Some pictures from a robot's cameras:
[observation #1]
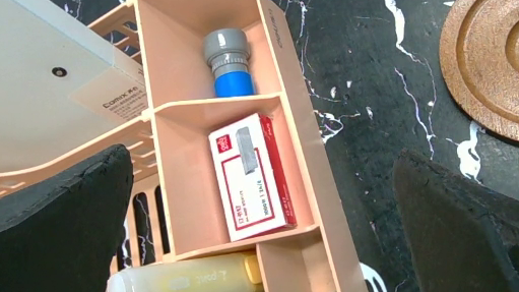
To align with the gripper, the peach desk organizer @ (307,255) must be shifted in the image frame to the left.
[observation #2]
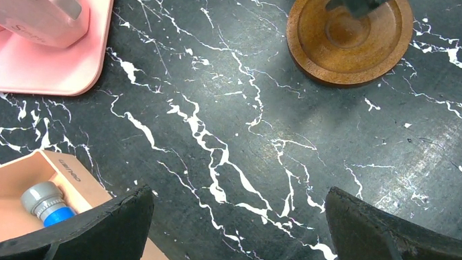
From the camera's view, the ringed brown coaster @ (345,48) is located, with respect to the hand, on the right.
